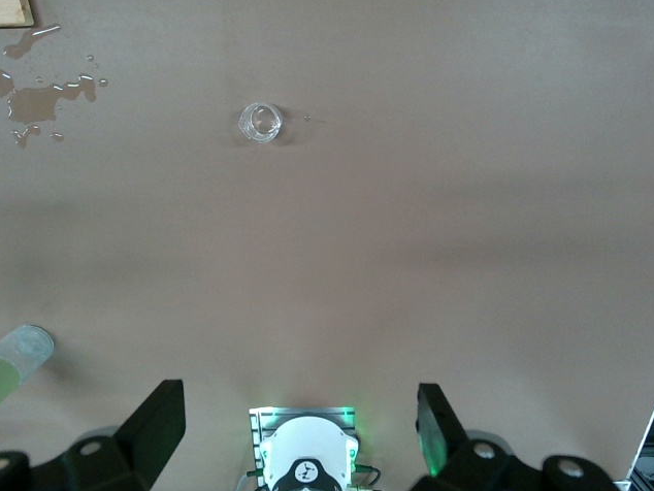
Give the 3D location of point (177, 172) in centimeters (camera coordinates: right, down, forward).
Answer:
(-21.7, -10.6, 58.1)

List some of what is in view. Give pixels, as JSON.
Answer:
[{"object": "glass cup", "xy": [259, 122]}]

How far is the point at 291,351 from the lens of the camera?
70.0 cm

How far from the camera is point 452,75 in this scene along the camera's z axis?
53.6 centimetres

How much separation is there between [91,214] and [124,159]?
105 millimetres

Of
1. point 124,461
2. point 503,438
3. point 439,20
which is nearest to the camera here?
point 124,461

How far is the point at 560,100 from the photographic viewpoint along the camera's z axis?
549 millimetres

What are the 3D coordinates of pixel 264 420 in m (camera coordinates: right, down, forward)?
(-0.119, 0.333, 0.758)

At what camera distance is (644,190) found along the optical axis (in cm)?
59.8

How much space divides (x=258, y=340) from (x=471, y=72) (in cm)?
53.2

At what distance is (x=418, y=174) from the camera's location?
1.923 ft

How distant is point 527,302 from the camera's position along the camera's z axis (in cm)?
66.9

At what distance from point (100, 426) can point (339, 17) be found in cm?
82.1

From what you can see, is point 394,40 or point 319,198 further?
point 319,198

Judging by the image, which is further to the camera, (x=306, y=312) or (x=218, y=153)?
(x=306, y=312)

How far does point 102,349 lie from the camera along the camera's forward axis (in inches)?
27.34

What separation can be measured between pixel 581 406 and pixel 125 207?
887 mm

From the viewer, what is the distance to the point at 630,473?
32.51 inches
